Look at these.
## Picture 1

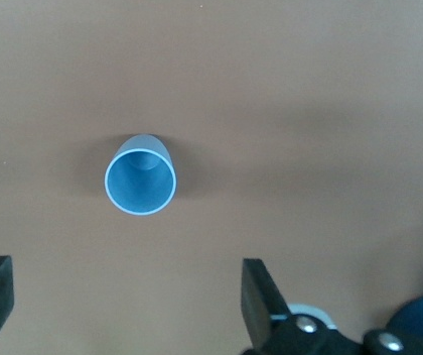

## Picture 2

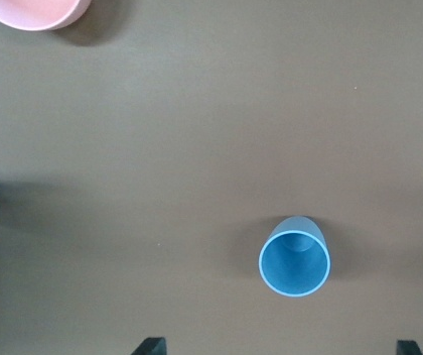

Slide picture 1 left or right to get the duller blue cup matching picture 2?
Right.
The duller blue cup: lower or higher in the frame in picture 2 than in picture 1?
Lower.
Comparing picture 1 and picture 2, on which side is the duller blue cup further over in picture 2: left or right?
Right.
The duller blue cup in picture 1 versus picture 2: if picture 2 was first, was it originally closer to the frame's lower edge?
Yes.
